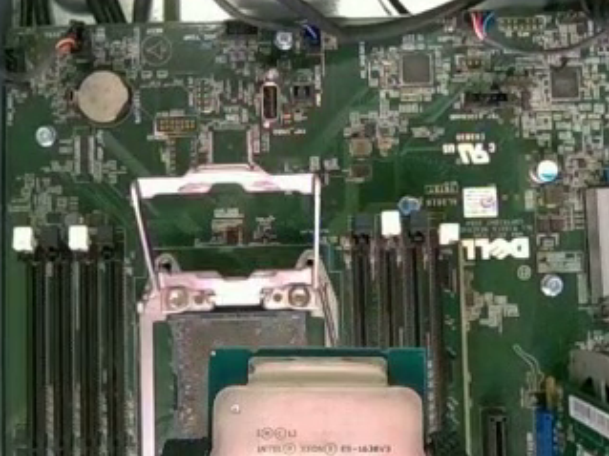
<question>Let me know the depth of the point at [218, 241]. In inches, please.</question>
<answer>11.6</answer>
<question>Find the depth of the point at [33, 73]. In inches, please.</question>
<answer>11.2</answer>
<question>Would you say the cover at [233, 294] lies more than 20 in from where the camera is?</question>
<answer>no</answer>
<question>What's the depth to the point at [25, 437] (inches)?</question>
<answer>11.4</answer>
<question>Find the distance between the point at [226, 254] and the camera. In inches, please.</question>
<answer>11.6</answer>
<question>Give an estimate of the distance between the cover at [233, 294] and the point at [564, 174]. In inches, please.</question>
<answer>5.3</answer>
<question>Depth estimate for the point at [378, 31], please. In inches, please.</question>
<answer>11.2</answer>
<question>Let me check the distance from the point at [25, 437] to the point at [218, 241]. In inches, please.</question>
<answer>4.1</answer>
